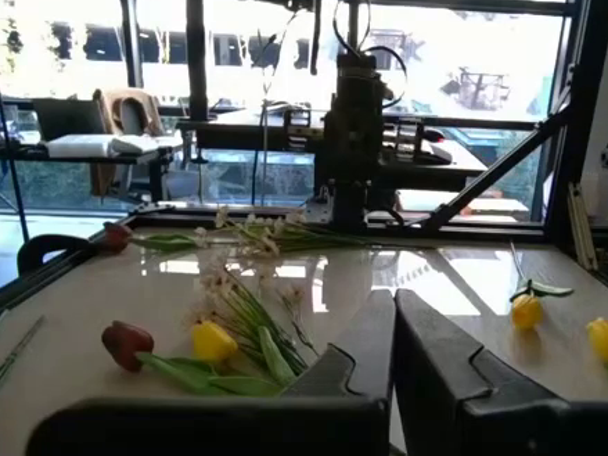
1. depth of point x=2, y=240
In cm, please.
317.3 cm
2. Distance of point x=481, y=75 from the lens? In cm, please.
310.5 cm
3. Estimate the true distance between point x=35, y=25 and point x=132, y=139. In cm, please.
152.9 cm
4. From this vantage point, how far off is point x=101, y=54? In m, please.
3.064 m
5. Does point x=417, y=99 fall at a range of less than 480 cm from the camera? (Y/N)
Y
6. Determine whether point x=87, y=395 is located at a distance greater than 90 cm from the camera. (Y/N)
N
